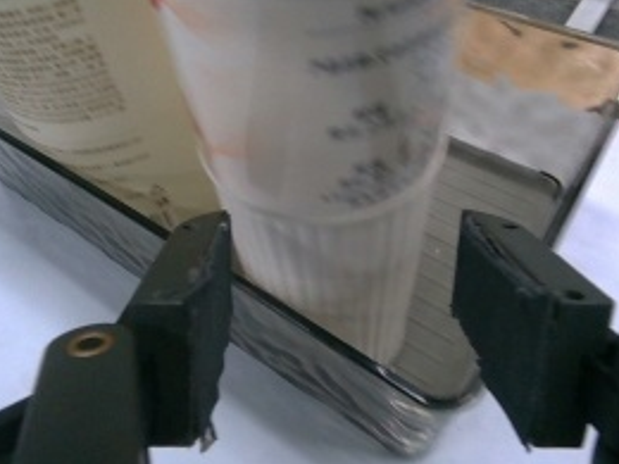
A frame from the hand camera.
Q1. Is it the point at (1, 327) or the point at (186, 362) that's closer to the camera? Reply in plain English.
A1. In the comparison between the point at (1, 327) and the point at (186, 362), the closer to the camera is the point at (186, 362).

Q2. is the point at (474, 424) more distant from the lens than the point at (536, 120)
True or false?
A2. false

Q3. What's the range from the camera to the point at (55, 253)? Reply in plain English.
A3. From the viewpoint of this photo, the point at (55, 253) is 9.7 inches away.

